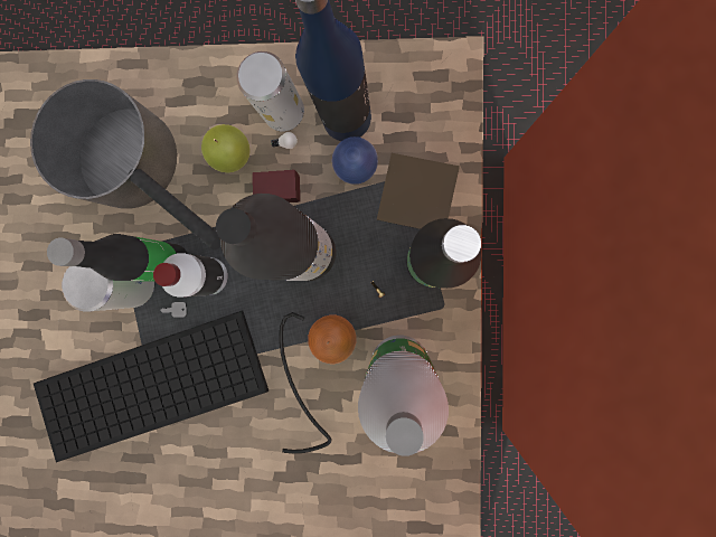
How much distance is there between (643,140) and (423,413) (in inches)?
18.86

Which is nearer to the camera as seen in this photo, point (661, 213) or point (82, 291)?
point (661, 213)

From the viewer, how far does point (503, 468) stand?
1.293m

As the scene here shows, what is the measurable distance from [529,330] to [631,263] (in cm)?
47.6

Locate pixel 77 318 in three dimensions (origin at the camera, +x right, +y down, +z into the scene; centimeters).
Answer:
(-45.2, 8.0, 70.1)

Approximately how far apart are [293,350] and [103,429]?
1.055 ft

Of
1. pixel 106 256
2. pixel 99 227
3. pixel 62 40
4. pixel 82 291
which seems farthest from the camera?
pixel 62 40

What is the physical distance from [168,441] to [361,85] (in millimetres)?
599

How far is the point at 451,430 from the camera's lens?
64.4cm

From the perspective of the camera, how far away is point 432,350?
65.1cm

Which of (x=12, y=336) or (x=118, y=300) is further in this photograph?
(x=12, y=336)

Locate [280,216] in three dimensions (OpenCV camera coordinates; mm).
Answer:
(-74, -49, 413)

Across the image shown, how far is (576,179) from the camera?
0.786 meters

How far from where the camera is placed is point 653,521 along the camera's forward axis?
0.540 m

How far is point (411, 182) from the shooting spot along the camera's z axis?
0.660 meters

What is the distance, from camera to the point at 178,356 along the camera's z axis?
0.666 m

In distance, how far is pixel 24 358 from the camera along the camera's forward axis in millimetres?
706
